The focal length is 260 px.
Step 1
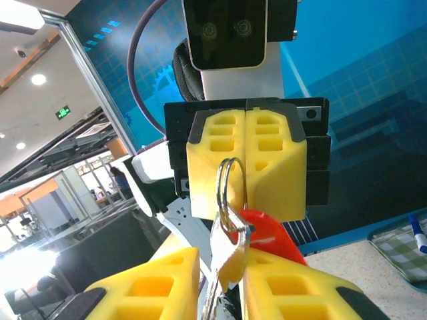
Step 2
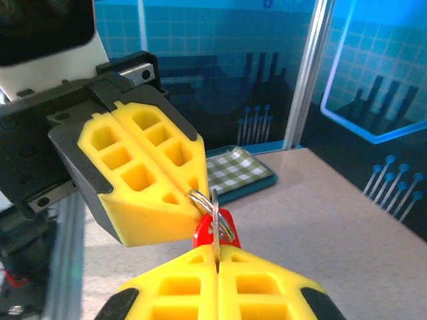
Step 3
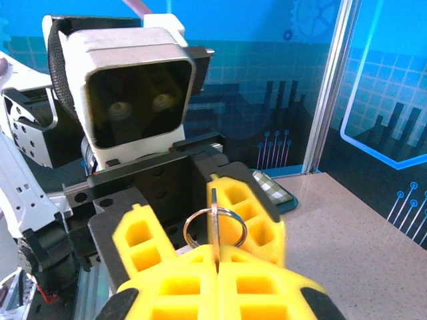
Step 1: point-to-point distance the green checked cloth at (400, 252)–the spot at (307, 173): 0.546 m
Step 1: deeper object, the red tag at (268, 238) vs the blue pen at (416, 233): The blue pen
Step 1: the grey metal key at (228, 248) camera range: 0.079 m
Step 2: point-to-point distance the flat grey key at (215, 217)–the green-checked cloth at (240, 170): 0.669 m
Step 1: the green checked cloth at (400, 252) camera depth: 0.545 m
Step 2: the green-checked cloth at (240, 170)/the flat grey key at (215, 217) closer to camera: The flat grey key
